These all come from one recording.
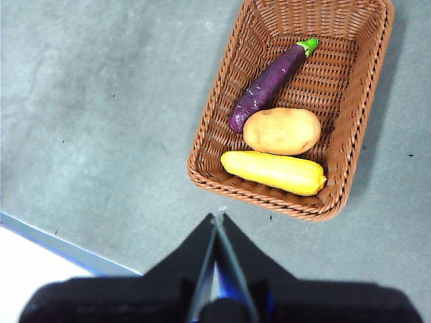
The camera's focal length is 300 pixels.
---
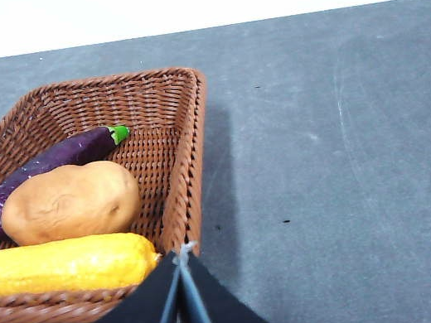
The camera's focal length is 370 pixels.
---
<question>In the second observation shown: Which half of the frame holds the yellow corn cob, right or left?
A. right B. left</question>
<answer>B</answer>
